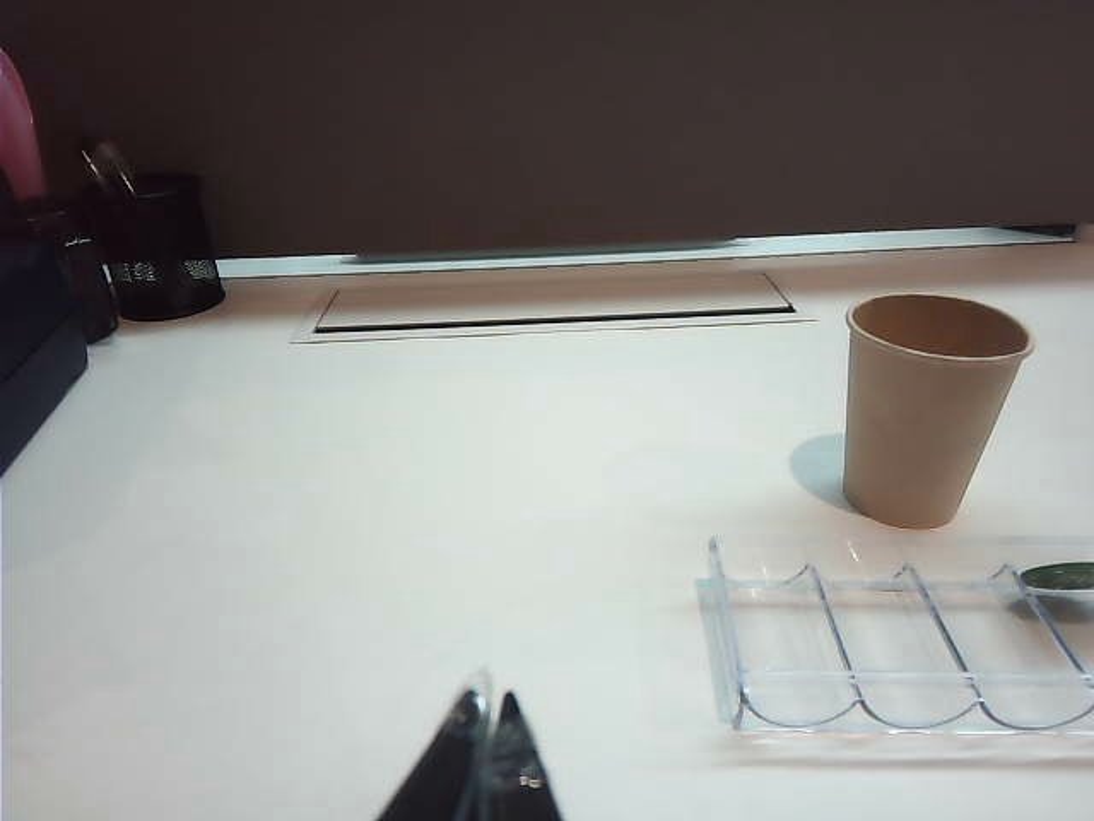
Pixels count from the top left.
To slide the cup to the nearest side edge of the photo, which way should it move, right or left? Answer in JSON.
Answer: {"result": "right"}
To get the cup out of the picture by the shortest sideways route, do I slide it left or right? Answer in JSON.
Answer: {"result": "right"}
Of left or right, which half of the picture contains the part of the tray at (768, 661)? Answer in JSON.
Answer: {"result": "right"}
